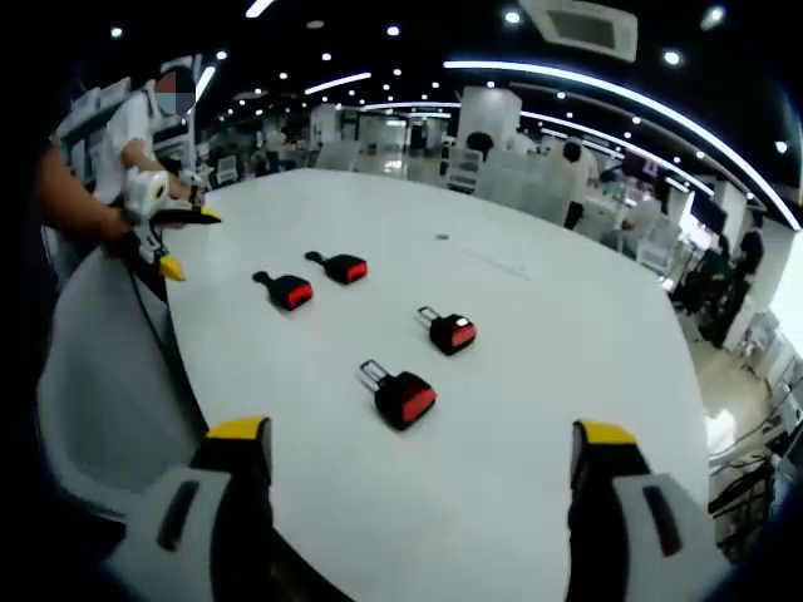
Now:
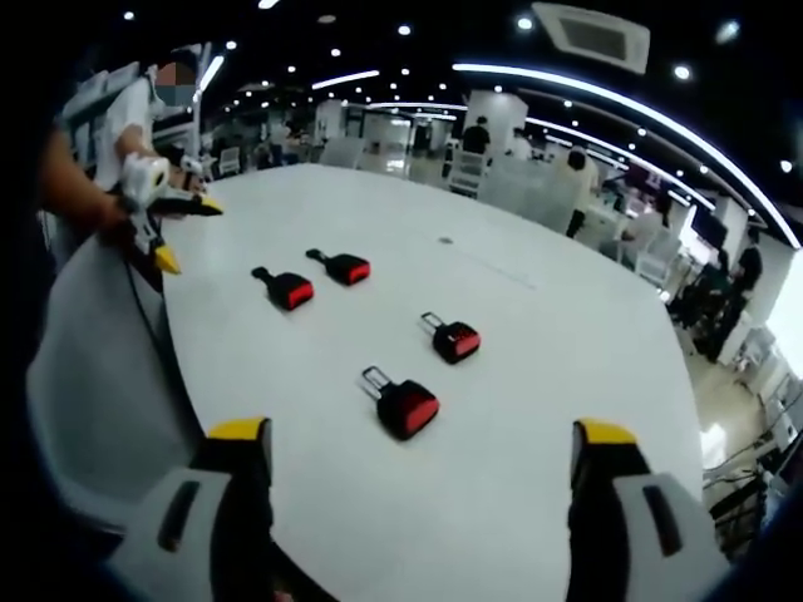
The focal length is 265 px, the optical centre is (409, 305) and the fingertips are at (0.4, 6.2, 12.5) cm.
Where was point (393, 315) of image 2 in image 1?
[390, 310]
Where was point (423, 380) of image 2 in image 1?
[420, 372]
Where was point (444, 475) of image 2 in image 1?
[443, 463]
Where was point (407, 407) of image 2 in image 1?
[404, 397]
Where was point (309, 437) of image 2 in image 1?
[309, 432]
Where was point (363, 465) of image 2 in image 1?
[363, 456]
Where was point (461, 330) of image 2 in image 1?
[457, 322]
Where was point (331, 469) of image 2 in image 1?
[333, 461]
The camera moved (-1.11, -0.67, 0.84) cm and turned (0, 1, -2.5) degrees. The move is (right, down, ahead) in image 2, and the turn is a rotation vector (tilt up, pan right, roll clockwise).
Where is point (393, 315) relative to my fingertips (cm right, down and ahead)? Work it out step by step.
Match in image 1: (390, 310)
Lens distortion: small
Without the rotation = (390, 310) rotated by (0, -1, 2.5) degrees = (385, 309)
Disparity in x = 385 - 393 = -8 px, too small to triangulate
Depth by eye: about 37.9 cm
Right of the camera = (x - centre x) * depth / focal length = (393 - 409) * 37.9 / 265 = -2.3 cm
Down from the camera = (y - centre y) * depth / focal length = (315 - 305) * 37.9 / 265 = 1.4 cm
Offset = (right, down, depth) - fingertips = (-2.3, 1.4, 37.9) - (0.4, 6.2, 12.5) = (-2.7, -4.8, 25.4) cm
Would the fingertips close on that exact spot? no
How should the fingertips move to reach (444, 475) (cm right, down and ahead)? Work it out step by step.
Match in image 1: (443, 463)
Lens distortion: too large to triangulate
Depth by eye: about 20.2 cm
Right of the camera: about 3.2 cm
Down from the camera: about 15.4 cm
Offset = (right, down, depth) - fingertips = (3.2, 15.4, 20.2) - (0.4, 6.2, 12.5) = (2.8, 9.2, 7.7) cm
Would the fingertips close on that exact spot? no
